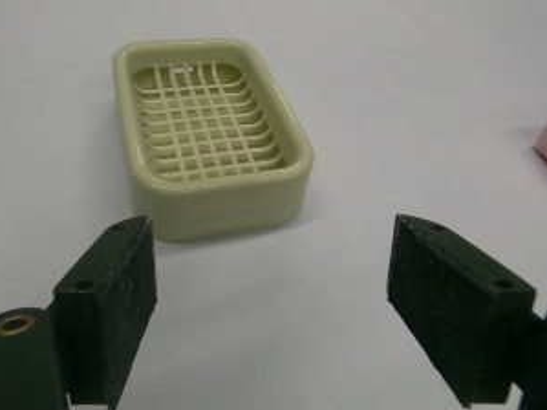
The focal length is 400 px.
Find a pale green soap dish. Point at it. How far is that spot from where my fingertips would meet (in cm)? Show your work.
Where the fingertips would meet: at (266, 246), depth ≈ 11.4 cm
Pale green soap dish: at (220, 151), depth ≈ 20.9 cm
Ahead = object depth − fingertip depth = 20.9 − 11.4 = 9.5 cm
Right of the fingertips ≈ -1.6 cm
Down from the fingertips ≈ -4.4 cm
Straight-line distance = √(ahead² + right² + down²) = √(9.5² + (-1.6)² + (-4.4)²) = 10.6 cm
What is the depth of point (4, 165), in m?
0.205
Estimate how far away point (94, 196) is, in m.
0.197
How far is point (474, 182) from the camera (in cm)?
23.1
